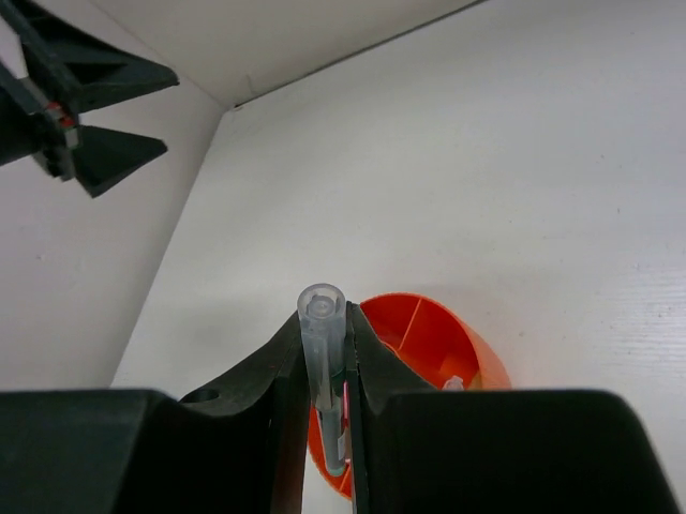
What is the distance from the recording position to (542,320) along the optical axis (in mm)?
345

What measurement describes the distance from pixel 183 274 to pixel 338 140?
0.35 meters

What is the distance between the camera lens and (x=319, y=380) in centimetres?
12.2

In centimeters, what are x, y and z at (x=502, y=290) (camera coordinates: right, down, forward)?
(14.0, 2.8, 37.7)

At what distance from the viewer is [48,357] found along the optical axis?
26.77 inches

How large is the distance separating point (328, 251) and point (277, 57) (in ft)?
1.50

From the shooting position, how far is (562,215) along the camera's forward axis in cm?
37.4

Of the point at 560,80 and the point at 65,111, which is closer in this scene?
the point at 65,111

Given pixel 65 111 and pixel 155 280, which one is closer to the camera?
pixel 65 111

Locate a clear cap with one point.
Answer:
(322, 308)

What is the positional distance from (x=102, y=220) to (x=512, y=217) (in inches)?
27.24

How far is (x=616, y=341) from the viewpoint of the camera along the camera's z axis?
309 millimetres

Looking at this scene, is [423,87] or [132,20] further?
[132,20]

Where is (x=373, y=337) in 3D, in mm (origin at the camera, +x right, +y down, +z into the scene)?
(7, 20, 109)

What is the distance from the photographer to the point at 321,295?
0.10 meters

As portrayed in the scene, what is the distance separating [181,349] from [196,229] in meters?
0.23

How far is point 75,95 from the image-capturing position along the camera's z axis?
26.2 centimetres

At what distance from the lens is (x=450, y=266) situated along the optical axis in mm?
419
